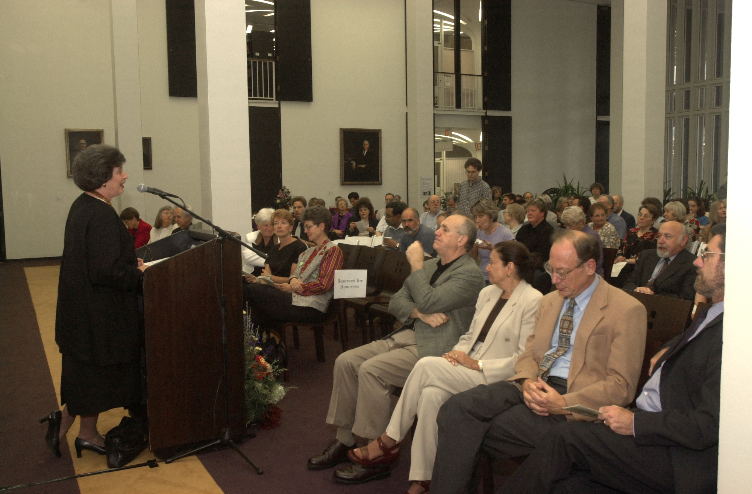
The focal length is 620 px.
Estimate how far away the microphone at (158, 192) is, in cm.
279.3
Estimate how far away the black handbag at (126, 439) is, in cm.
334.0
